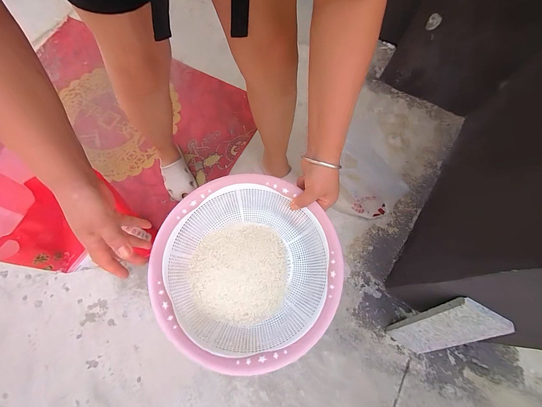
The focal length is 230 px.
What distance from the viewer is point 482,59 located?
74.9 centimetres

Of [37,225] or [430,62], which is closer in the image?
[37,225]

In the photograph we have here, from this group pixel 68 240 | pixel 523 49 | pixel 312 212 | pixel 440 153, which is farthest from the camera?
pixel 440 153

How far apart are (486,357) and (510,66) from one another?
2.941 feet

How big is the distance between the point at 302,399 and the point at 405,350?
35.8 cm

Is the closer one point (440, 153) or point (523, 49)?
point (523, 49)

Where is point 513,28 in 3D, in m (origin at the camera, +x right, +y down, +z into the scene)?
(0.699, -0.504, 0.657)

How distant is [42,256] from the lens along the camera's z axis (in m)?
0.49

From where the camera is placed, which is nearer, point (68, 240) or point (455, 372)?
point (68, 240)

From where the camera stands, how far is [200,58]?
1.05m

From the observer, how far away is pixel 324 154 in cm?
34.3

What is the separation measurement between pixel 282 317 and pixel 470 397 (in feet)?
2.49

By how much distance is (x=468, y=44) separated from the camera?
0.77 metres

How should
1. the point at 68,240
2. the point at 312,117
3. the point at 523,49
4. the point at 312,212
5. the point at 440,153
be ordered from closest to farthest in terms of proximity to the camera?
the point at 312,117 < the point at 312,212 < the point at 68,240 < the point at 523,49 < the point at 440,153

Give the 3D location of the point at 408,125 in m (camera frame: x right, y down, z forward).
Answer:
(0.543, -0.307, 0.896)

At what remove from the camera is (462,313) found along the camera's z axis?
52.6 cm

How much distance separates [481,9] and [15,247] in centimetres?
135.0

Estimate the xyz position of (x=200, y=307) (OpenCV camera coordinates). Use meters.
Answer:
(-0.122, 0.179, 0.392)

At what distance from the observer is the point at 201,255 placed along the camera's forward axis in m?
0.43

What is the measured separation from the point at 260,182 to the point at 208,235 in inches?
5.98

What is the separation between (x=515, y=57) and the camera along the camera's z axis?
2.177 ft

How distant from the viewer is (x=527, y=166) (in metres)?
0.58

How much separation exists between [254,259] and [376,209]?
0.53 meters
